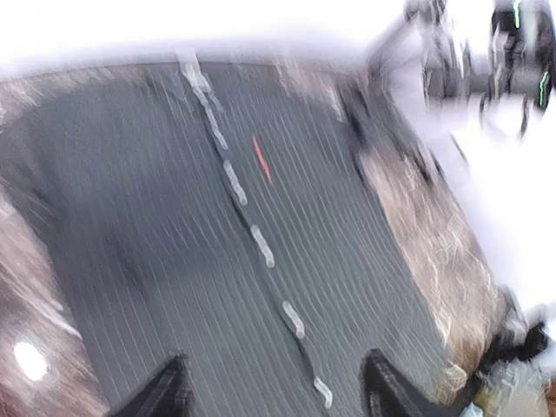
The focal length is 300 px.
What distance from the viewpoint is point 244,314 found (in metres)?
0.289

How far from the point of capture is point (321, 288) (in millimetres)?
336

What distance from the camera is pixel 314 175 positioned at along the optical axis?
423 mm

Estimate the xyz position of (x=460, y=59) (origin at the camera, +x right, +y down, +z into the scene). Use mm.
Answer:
(204, -161, 246)

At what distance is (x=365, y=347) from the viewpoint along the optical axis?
0.325 m

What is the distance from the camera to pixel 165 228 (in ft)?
0.969

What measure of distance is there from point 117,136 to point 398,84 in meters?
0.715

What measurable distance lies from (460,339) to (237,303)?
1.309 feet

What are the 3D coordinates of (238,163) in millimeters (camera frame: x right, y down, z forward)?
(-41, -58, 374)

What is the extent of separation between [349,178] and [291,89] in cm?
19.1

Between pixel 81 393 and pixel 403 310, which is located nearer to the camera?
pixel 81 393

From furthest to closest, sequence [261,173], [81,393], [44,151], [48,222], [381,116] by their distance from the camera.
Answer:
[381,116] → [261,173] → [44,151] → [48,222] → [81,393]

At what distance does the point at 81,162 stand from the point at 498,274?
34.56 inches

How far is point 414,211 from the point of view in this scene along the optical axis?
0.496 metres

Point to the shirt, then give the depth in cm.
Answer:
(191, 261), 29.1 cm

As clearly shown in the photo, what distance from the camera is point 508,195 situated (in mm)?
542

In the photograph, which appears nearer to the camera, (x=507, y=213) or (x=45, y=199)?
(x=45, y=199)

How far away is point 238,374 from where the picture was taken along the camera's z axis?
25.7 centimetres
